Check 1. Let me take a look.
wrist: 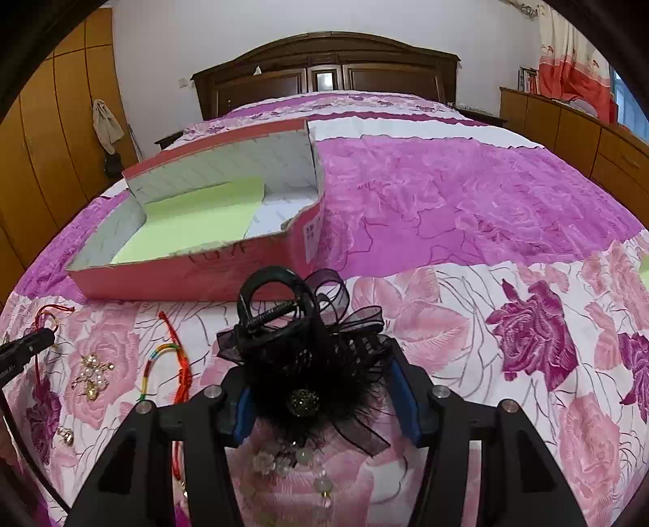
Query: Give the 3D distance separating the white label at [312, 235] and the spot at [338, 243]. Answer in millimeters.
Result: About 39 mm
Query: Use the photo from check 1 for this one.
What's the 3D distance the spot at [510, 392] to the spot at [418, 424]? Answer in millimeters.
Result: About 81 mm
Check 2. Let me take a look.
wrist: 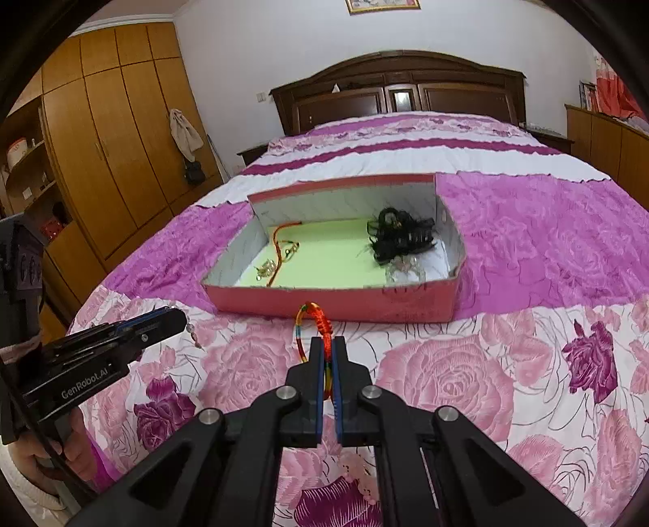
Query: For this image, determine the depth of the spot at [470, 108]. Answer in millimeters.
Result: About 1204 mm
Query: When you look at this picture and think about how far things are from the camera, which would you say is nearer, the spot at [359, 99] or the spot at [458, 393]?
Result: The spot at [458, 393]
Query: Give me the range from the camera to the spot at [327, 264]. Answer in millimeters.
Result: About 309 mm
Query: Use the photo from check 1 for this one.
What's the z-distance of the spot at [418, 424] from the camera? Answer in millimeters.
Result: About 61 mm
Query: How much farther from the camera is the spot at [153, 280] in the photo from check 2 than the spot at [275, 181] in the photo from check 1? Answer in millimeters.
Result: 146 mm
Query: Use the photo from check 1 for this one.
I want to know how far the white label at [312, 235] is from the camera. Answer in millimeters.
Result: About 151 mm
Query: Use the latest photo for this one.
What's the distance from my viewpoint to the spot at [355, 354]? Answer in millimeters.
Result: About 202 mm
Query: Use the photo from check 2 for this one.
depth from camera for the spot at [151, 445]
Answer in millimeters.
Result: About 156 mm
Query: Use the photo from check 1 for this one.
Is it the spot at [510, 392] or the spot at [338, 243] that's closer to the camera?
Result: The spot at [510, 392]
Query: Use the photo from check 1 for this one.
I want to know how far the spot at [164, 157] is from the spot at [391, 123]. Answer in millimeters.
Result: About 593 mm
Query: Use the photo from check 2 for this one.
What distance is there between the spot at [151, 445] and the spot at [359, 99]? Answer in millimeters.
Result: About 2015 mm
